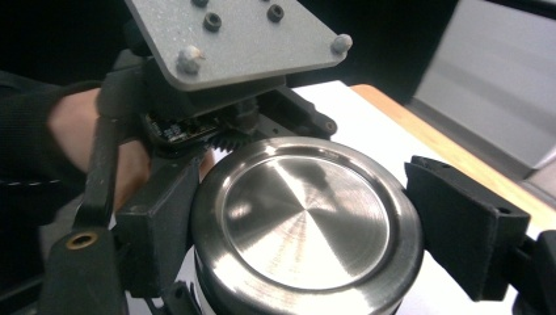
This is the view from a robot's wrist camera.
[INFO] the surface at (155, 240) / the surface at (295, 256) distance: 3.3 cm
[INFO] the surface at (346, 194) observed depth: 8.5 cm
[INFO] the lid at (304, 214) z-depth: 8.0 cm
